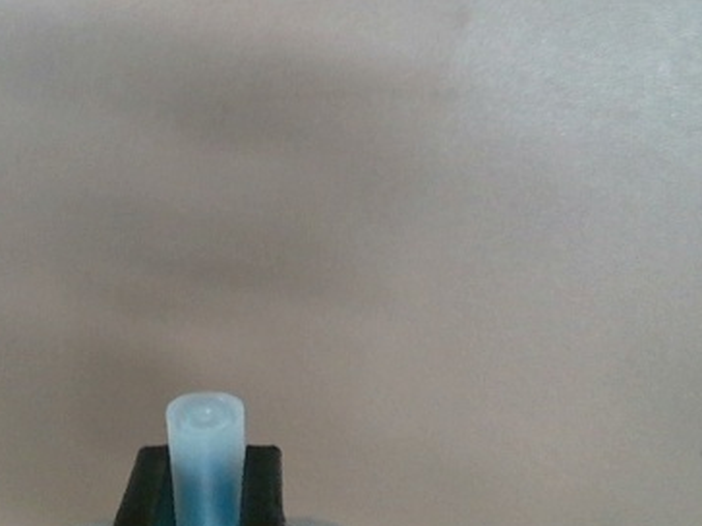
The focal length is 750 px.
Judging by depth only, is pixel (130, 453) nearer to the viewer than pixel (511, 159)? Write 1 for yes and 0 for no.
0
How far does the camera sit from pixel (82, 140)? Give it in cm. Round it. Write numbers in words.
Thirty-seven centimetres
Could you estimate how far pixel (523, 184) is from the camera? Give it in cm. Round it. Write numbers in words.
Thirty-five centimetres
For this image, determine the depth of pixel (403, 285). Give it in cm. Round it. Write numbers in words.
Thirty-seven centimetres
